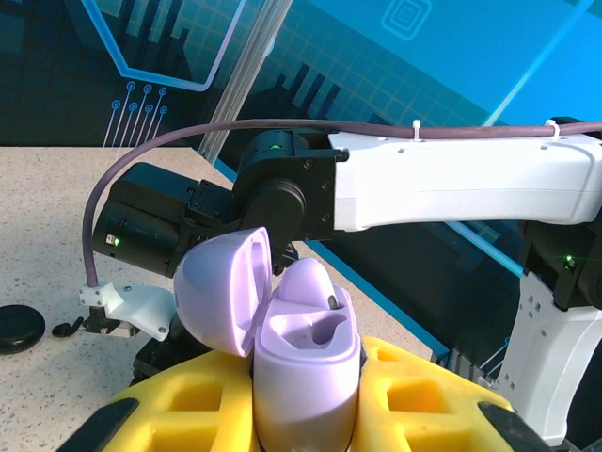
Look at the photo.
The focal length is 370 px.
From the camera's viewpoint, the closer of the surface at (149,101) and the open lavender charging case at pixel (301,352) is the open lavender charging case at pixel (301,352).
Of the surface at (462,58) and the surface at (324,121), the one nearer the lens is the surface at (324,121).
From the lens, the surface at (541,147) is about 23.5 cm away.
Along the camera's viewing axis, the surface at (478,355) is 73.6 cm out.
The distance between the lens and the surface at (109,69) is 60.5 cm.
Seen from the camera, the surface at (148,418) lies at a depth of 5.7 cm.
The open lavender charging case at pixel (301,352) and the surface at (462,58) sit about 74.1 cm from each other.
